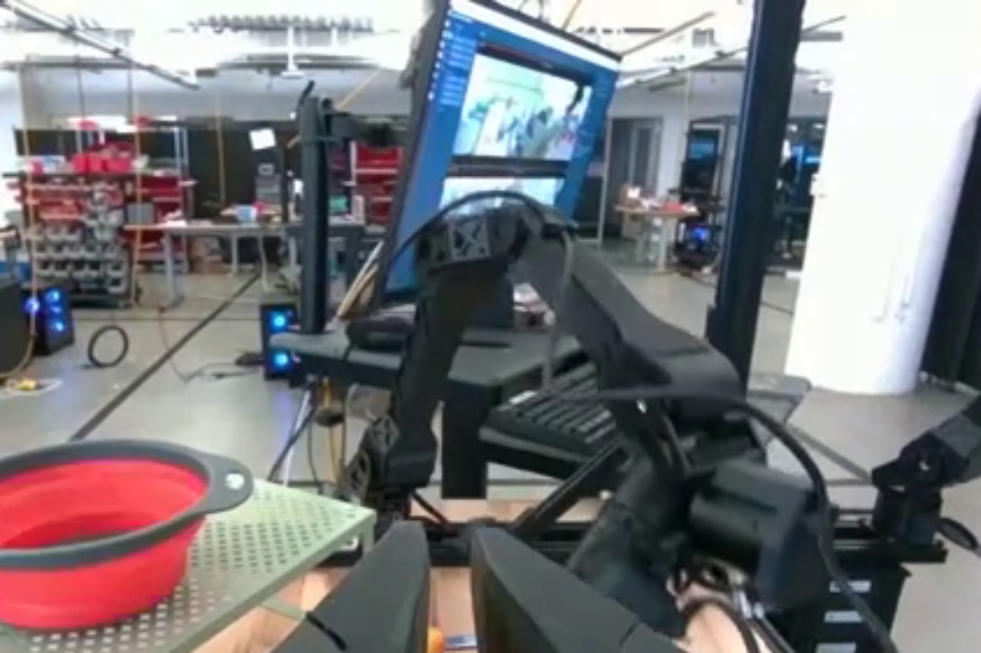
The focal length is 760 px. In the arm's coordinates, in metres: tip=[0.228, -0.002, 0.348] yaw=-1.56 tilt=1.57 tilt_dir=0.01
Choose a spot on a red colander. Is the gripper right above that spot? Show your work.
Red colander: pixel (61, 524)
Spot straight below the gripper: below the image
Error right in the image ≈ -0.221 m
Error up in the image ≈ 0.341 m
Image right, in the arm's axes = (cos(yaw), sin(yaw)) = (cos(-1.56), sin(-1.56)) = (0.011, -1.000)
Image up, in the arm's axes = (-sin(yaw), cos(yaw)) = (1.000, 0.011)
Move = error right * image right + error up * image up = -0.221 * (0.011, -1.000) + 0.341 * (1.000, 0.011) = (0.339, 0.225) m
New position = tip + move = (0.228, -0.002) + (0.339, 0.225) = (0.567, 0.223) m
Length of the move = sqrt(0.339^2 + 0.225^2) = 0.407 m
Lined up (within 0.02 m)? 0.407 >= 0.02, so no
